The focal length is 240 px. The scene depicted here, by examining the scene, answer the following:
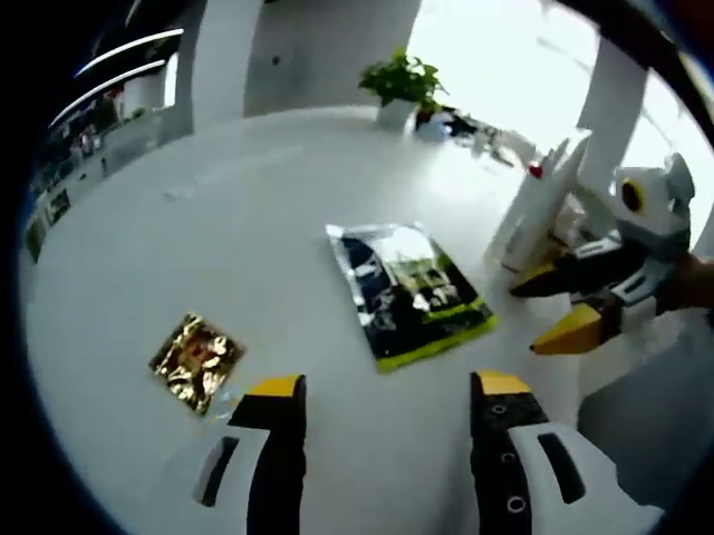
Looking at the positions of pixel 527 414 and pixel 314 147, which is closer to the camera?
pixel 527 414

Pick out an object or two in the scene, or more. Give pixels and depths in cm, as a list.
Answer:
- white round bench [223,223]: 23.0 cm
- green potted plant [402,84]: 68.0 cm
- small gold foil packet [198,359]: 12.4 cm

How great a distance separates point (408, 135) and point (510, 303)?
2.416ft

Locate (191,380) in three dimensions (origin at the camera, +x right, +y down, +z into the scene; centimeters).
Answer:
(-13.0, 7.3, 11.2)

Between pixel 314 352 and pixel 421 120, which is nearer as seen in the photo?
pixel 314 352

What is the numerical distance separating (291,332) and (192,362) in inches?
3.25

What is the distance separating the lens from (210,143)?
45.5cm

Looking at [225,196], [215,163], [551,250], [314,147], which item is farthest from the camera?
[314,147]

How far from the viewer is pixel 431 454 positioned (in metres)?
0.115

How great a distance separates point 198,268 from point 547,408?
1.126 feet

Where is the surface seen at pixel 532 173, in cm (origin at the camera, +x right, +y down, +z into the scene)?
(15.8, -10.5, 19.1)

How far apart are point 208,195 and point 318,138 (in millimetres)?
358

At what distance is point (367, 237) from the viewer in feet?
0.816

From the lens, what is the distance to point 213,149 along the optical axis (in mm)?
413

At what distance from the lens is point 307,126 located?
2.058 ft

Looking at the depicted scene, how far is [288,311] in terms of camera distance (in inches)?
6.75

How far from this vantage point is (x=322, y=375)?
14.3 centimetres

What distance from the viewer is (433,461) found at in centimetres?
11.1
